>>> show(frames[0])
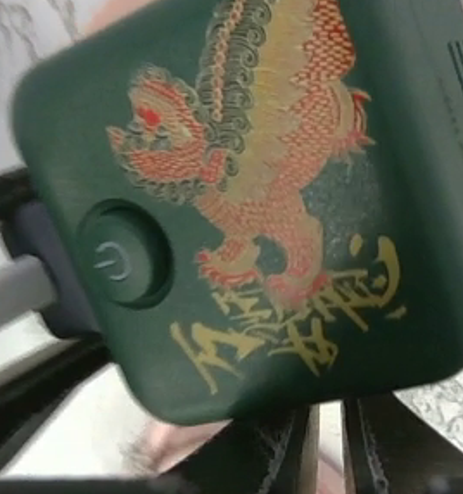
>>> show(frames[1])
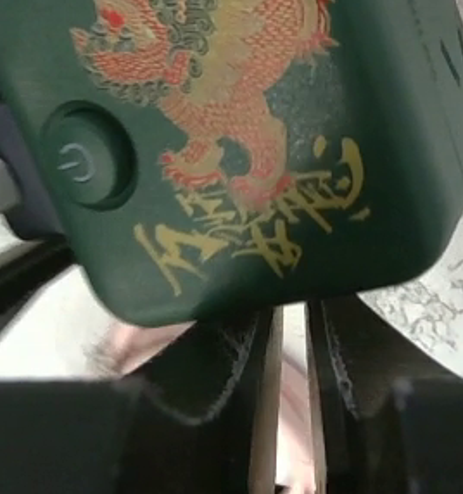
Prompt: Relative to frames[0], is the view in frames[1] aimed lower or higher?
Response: lower

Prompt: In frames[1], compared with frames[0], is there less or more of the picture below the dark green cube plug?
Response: more

